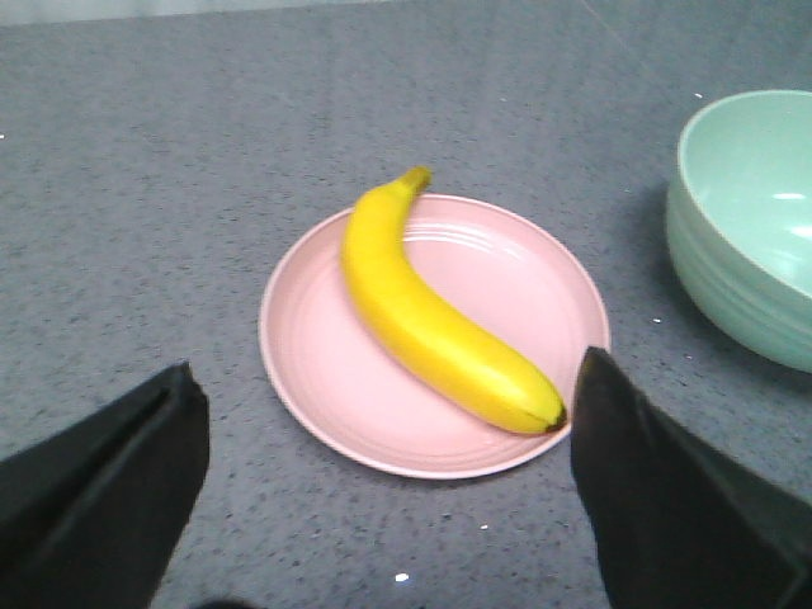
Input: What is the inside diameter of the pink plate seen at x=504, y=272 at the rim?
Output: 7.4 in
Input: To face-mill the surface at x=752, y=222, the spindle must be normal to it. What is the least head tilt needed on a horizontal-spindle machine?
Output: 62°
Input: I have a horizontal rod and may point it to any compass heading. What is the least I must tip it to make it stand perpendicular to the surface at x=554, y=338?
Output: 68°
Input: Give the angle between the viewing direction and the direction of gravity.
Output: 39°
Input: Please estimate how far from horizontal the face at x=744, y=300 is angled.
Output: 77°
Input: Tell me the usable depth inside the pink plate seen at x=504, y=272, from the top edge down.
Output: 1.0 in
